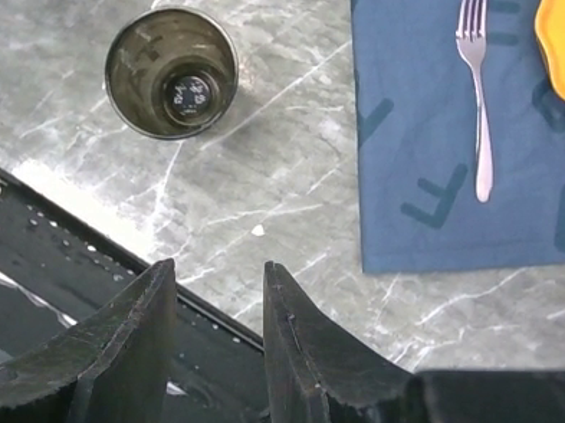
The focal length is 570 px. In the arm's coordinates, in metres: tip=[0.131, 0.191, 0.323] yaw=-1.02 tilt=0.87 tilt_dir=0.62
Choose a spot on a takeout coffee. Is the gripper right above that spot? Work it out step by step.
Takeout coffee: pixel (171, 75)
Going straight down, the gripper lands at: (265, 228)
Error right in the picture: about -0.077 m
Error up in the picture: about 0.125 m
Picture right, in the arm's axes = (cos(yaw), sin(yaw)) = (cos(-1.02), sin(-1.02)) = (0.523, -0.852)
Picture up, in the arm's axes = (-sin(yaw), cos(yaw)) = (0.852, 0.523)
Move = error right * picture right + error up * picture up = -0.077 * (0.523, -0.852) + 0.125 * (0.852, 0.523) = (0.066, 0.131) m
Target = tip + move = (0.131, 0.191) + (0.066, 0.131) = (0.197, 0.322) m
Length of the move = sqrt(0.066^2 + 0.131^2) = 0.147 m
Lined up (within 0.02 m)? 0.147 >= 0.02, so no
